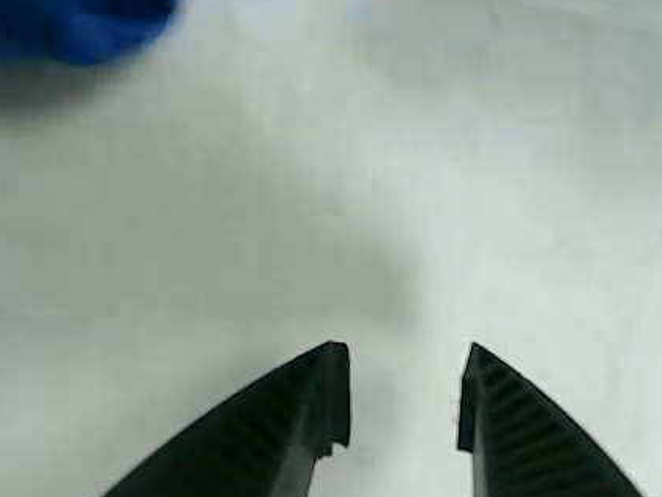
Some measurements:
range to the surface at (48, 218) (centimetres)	14
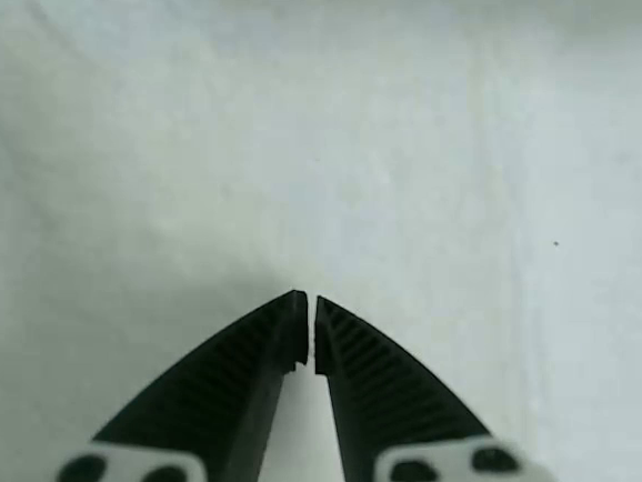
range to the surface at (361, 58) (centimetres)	15
